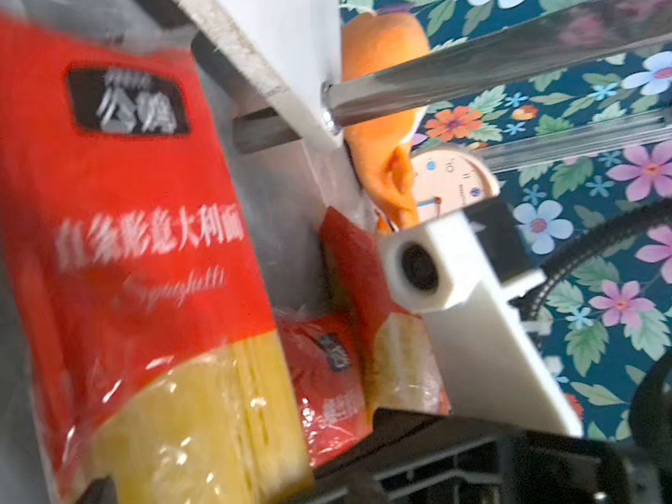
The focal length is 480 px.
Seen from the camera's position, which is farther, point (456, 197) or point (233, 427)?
point (456, 197)

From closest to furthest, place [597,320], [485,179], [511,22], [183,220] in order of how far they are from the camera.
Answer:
[183,220] < [485,179] < [511,22] < [597,320]

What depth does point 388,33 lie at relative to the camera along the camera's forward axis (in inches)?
16.76

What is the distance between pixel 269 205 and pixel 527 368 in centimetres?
20.5

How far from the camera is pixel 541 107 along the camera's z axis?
81.7 centimetres

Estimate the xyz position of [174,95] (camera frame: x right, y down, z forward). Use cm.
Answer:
(-5.7, -5.1, 15.6)

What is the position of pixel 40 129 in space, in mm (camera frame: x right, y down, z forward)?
(-86, -33, 122)

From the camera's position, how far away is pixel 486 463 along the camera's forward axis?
0.167m

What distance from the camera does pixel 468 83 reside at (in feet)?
0.878

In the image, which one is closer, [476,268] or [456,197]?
[476,268]

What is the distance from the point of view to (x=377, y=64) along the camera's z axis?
42.6 centimetres

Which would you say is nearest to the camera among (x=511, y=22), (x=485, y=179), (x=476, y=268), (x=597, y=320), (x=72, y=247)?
(x=72, y=247)

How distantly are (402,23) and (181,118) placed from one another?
33.1 centimetres

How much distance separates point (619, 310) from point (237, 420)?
77.9 cm

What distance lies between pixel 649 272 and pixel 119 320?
2.738ft

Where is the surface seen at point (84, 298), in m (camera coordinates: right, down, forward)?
(-0.069, 0.012, 0.119)

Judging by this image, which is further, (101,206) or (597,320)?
(597,320)

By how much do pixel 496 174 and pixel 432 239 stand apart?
0.787 m

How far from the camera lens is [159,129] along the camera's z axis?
0.147 meters

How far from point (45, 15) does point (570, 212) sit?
33.00 inches

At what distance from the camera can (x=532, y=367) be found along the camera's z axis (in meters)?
0.186

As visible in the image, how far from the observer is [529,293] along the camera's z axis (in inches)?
8.26

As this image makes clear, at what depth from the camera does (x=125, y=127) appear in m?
0.138
